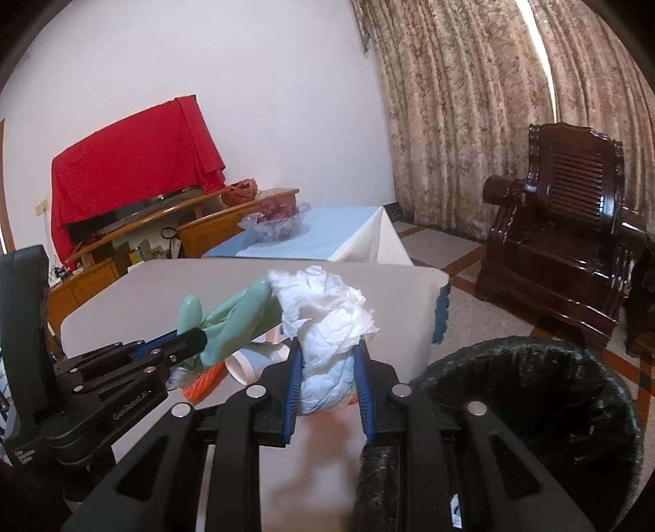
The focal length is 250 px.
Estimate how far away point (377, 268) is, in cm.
54.7
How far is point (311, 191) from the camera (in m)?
2.113
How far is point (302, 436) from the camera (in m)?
0.233
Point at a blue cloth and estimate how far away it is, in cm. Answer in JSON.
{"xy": [326, 229], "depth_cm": 87.7}
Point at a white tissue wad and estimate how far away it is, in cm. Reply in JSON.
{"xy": [324, 311], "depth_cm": 11.7}
